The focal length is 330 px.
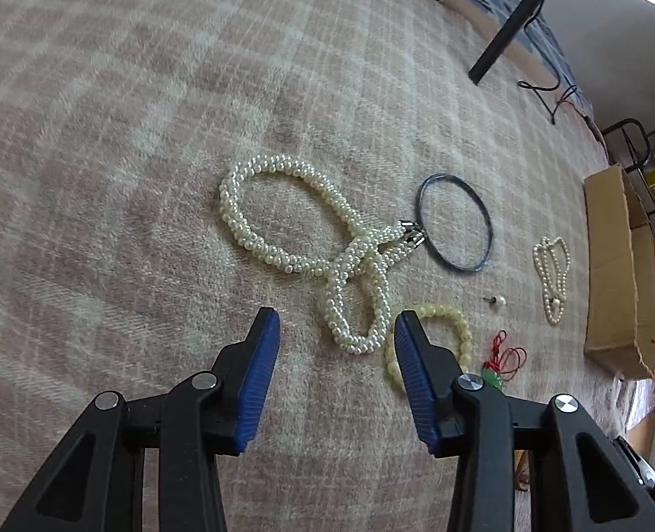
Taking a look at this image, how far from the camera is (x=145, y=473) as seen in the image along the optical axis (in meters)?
0.11

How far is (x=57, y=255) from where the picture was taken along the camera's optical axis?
0.11 meters

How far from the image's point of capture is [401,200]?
19.3 cm

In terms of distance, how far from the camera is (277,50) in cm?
17.4

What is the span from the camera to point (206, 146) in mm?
145

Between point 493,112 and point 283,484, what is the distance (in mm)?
342

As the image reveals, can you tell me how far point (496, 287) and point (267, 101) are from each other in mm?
193

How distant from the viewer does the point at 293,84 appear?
0.17 metres

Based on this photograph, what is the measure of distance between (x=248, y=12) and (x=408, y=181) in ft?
0.52

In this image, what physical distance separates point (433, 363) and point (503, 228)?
192 millimetres

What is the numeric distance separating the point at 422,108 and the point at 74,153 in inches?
8.92

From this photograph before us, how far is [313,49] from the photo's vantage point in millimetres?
188

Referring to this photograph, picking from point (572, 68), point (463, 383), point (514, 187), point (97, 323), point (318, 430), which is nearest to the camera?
point (463, 383)

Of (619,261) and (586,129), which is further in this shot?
(586,129)

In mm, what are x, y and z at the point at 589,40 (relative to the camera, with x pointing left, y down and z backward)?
(-1398, -1148, -1039)

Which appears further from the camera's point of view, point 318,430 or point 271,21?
point 271,21

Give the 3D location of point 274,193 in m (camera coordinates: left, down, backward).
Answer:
(0.025, -0.034, -0.157)

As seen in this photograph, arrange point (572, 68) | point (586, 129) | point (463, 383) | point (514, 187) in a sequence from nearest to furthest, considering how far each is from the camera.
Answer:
point (463, 383) < point (514, 187) < point (586, 129) < point (572, 68)

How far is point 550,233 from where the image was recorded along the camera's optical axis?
0.28m

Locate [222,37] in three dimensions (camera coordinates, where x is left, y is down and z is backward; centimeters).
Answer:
(6.4, -13.5, -15.8)

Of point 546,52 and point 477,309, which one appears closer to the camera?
point 477,309

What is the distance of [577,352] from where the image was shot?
0.27 m

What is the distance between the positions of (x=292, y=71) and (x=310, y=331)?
0.15 m
